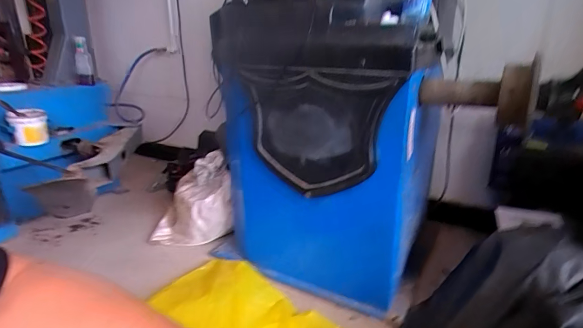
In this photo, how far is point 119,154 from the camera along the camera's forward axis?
51.83 inches

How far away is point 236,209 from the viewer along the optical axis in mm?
1338

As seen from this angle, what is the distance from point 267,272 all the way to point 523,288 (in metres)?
0.68

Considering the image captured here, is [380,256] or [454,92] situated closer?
[454,92]

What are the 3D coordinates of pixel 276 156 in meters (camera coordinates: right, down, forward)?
(-0.040, -0.020, 0.976)

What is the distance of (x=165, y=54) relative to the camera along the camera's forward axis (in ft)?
5.66

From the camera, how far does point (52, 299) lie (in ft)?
0.72

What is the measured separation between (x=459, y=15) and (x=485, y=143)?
0.44m

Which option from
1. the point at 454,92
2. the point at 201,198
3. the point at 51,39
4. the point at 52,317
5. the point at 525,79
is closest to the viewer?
the point at 52,317

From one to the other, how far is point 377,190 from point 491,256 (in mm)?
316

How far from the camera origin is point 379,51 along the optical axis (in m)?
0.83

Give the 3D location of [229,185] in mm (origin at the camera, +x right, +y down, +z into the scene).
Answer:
(-220, 75, 1266)

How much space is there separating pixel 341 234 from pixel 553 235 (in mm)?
535

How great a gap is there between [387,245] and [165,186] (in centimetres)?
112.6

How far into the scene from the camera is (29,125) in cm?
128.1

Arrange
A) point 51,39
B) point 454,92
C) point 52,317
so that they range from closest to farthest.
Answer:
point 52,317 < point 454,92 < point 51,39

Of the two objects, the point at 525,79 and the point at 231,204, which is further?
the point at 231,204

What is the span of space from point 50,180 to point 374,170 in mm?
915

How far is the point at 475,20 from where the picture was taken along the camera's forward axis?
1100mm

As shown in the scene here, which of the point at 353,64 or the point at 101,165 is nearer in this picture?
the point at 353,64

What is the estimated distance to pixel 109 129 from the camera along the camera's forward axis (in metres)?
1.60

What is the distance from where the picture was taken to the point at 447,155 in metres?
1.29

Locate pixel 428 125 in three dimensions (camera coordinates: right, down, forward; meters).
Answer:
(0.395, -0.111, 1.035)
